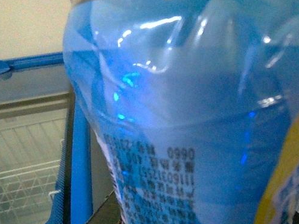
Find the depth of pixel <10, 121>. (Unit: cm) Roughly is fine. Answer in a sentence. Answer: In camera coordinates, pixel <10, 121> has a depth of 67 centimeters.
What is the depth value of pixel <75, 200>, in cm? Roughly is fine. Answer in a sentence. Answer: Seen from the camera, pixel <75, 200> lies at a depth of 33 centimeters.
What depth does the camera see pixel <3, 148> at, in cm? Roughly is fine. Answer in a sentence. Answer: Looking through the camera, pixel <3, 148> is about 69 centimeters away.
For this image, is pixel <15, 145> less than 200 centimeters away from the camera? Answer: yes
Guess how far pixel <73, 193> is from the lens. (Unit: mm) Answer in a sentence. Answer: The distance between the lens and pixel <73, 193> is 335 millimeters.
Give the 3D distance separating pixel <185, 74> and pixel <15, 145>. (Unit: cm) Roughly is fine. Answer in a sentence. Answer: The vector from pixel <185, 74> to pixel <15, 145> has a length of 71 centimeters.
